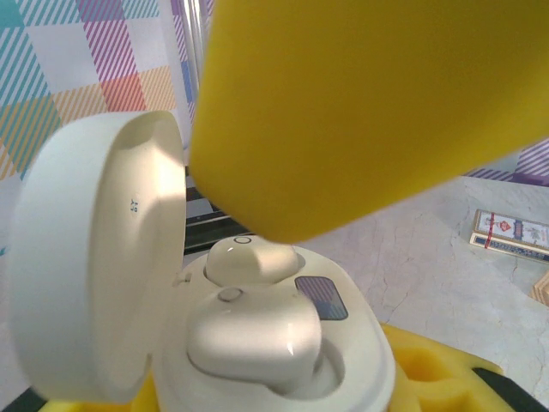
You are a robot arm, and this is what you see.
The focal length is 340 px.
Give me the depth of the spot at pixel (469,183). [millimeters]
about 542 mm

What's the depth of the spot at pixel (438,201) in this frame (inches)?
about 19.6 in

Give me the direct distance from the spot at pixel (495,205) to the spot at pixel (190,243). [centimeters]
about 43.1 cm

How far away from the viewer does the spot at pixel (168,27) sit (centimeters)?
about 67.4 cm

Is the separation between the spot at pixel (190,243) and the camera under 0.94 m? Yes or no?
yes

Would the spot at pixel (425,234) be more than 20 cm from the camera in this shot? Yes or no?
yes

